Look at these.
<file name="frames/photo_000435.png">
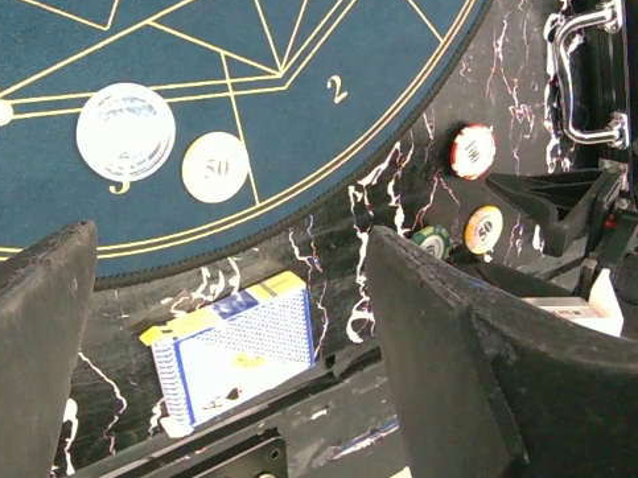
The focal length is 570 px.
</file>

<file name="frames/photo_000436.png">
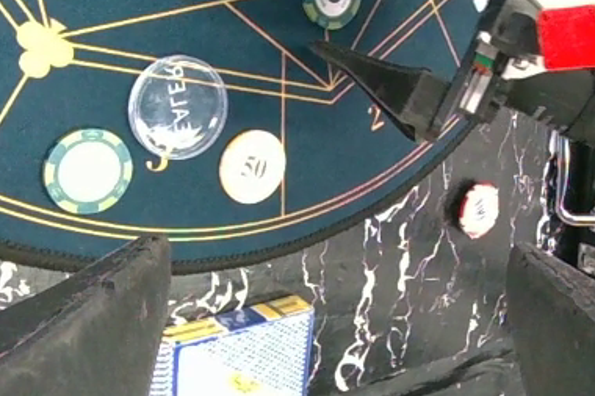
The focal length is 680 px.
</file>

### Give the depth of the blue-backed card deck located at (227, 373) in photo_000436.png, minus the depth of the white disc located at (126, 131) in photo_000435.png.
8.0 centimeters.

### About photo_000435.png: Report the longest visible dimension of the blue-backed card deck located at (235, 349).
Approximately 10.0 centimeters.

